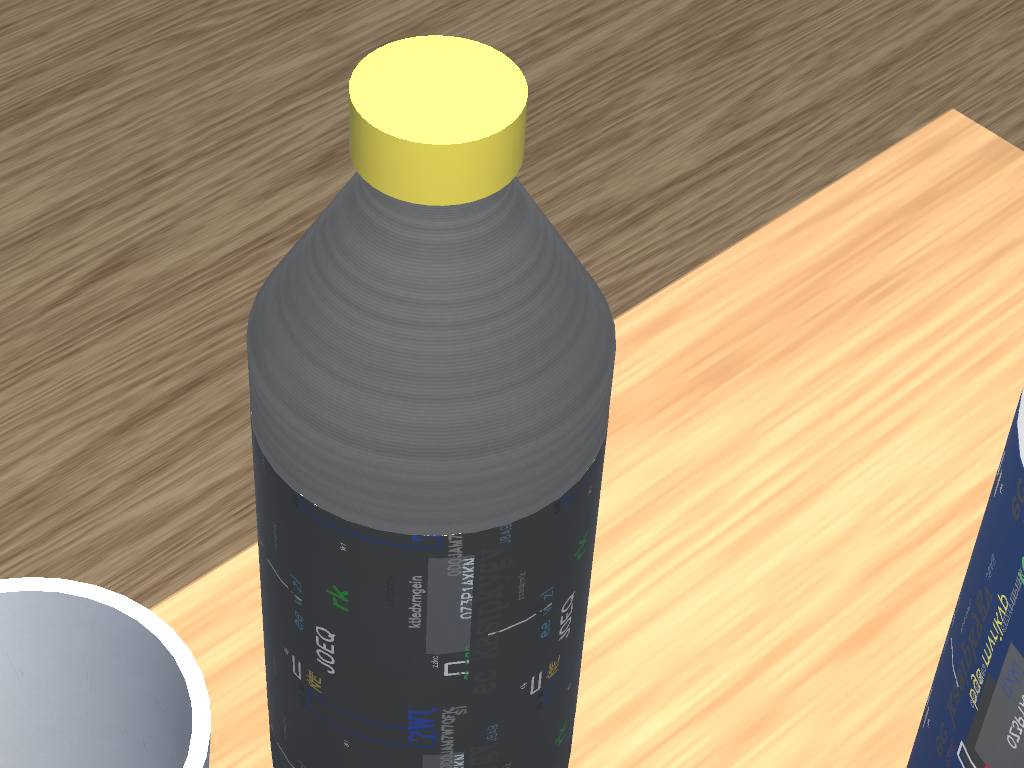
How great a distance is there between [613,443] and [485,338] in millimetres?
192

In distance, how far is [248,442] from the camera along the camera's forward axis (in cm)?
154.7

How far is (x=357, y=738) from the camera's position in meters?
0.433

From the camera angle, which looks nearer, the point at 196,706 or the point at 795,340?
the point at 196,706

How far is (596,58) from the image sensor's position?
1897mm

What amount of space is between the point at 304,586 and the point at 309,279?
0.217 feet

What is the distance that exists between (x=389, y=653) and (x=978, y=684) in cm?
11.2

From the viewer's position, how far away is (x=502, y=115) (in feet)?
1.153

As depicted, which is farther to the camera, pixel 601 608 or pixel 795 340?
pixel 795 340

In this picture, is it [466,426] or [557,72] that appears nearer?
[466,426]

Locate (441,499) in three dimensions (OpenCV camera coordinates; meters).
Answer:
(-0.013, 0.021, 0.378)

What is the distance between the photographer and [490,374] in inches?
14.54

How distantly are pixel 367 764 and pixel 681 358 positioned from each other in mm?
181

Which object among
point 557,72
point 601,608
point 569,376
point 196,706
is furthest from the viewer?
point 557,72

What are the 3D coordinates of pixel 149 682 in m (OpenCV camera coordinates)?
(-0.063, 0.052, 0.371)

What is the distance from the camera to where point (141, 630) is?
1.193ft

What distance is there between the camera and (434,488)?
376 millimetres

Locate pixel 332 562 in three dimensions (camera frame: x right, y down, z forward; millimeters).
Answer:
(-34, 33, 397)

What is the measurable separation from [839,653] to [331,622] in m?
0.152

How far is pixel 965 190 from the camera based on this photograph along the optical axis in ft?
2.085

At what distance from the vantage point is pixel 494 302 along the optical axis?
1.204 ft

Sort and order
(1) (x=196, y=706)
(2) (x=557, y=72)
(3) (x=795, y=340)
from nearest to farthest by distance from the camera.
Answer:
(1) (x=196, y=706), (3) (x=795, y=340), (2) (x=557, y=72)

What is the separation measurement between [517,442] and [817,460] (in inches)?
7.74
